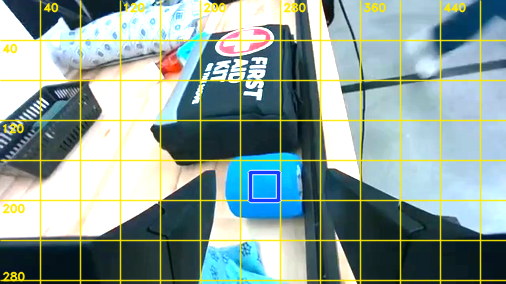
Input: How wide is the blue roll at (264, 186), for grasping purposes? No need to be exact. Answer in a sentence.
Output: The blue roll at (264, 186) measures 0.06 meters across.
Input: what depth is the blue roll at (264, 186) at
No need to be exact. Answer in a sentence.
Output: From the lens, the blue roll at (264, 186) is about 0.18 meters away.
